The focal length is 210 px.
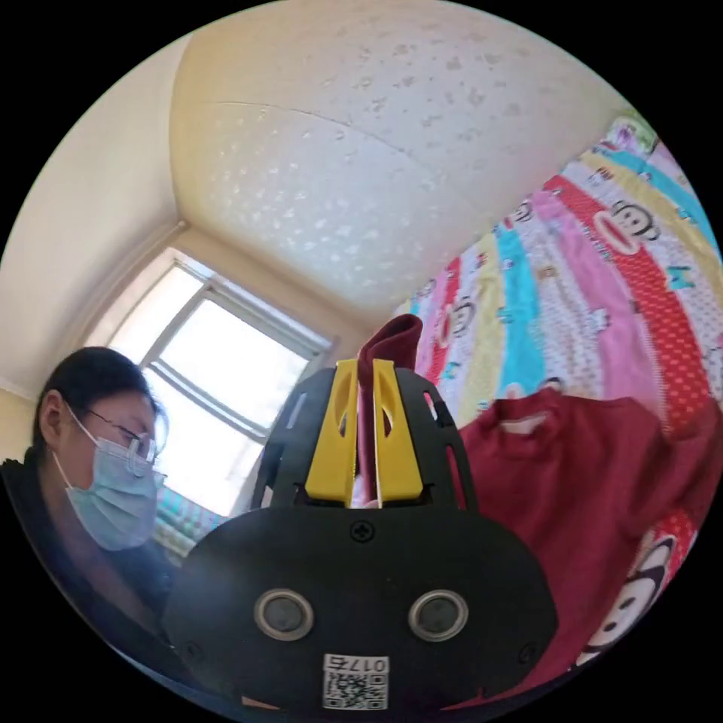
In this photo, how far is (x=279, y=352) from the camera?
1.732 metres

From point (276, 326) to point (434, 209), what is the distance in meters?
1.487

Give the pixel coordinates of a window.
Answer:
[211,354]

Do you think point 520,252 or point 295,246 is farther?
point 295,246

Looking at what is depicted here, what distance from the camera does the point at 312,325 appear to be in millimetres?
1652

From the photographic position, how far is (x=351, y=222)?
997 millimetres

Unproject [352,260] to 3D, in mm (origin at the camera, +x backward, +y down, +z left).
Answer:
(-1223, -678, 52)

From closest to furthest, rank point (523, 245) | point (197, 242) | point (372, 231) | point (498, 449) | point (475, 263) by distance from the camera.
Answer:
point (498, 449)
point (523, 245)
point (475, 263)
point (372, 231)
point (197, 242)

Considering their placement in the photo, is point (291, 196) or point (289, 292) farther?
point (289, 292)

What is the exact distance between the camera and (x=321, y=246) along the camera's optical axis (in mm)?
1216

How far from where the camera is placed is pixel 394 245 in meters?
1.023

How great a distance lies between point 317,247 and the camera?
123.6cm

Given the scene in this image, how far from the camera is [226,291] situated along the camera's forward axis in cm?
163.3

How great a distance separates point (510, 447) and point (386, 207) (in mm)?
1087

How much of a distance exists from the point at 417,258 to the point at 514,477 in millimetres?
1106

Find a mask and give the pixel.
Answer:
[99,466]

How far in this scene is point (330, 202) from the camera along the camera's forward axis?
0.929m

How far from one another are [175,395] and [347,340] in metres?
1.543

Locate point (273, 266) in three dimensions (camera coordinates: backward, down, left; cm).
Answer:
(-155.1, -85.1, 73.7)
